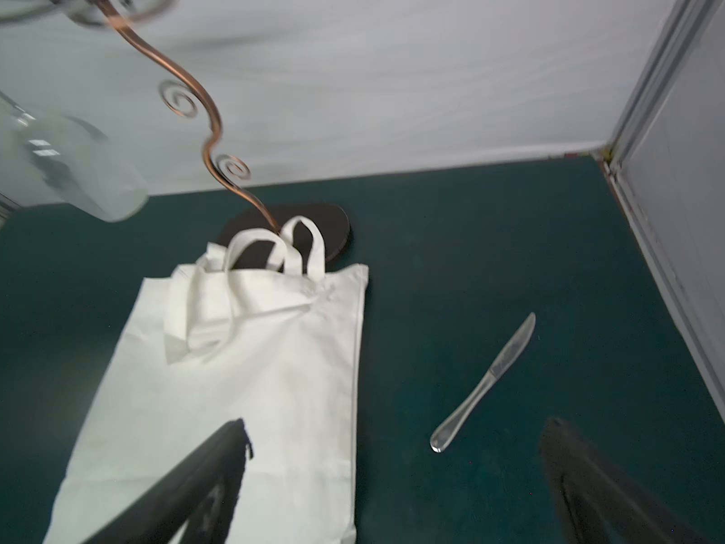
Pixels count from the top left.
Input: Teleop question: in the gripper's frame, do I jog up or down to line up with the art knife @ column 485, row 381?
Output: down
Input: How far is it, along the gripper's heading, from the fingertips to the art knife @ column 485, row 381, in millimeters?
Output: 203
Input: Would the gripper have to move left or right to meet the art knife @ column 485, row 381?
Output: right
